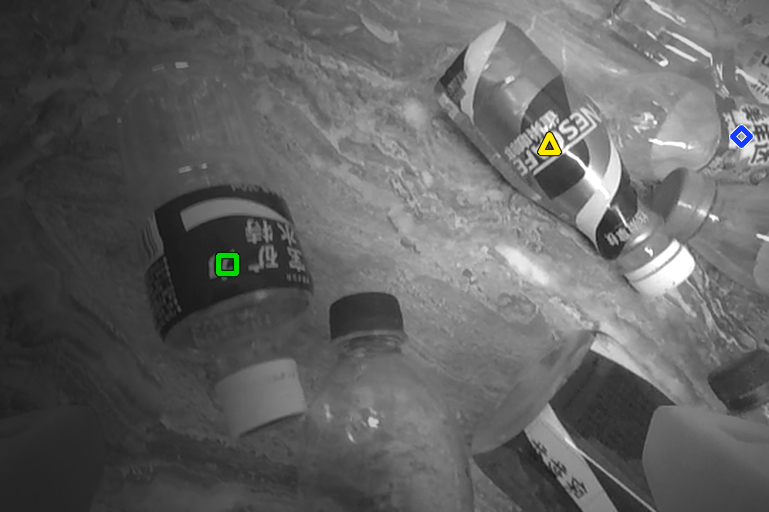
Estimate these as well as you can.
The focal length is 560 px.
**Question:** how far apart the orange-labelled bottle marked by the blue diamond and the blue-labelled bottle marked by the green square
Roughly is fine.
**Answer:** 282 mm

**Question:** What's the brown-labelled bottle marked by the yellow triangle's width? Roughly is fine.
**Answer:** 49 mm

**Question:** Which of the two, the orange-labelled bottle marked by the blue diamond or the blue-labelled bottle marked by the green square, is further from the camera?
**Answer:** The orange-labelled bottle

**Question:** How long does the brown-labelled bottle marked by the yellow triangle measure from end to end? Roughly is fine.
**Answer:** 162 mm

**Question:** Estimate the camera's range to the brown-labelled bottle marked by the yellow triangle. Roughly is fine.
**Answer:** 279 mm

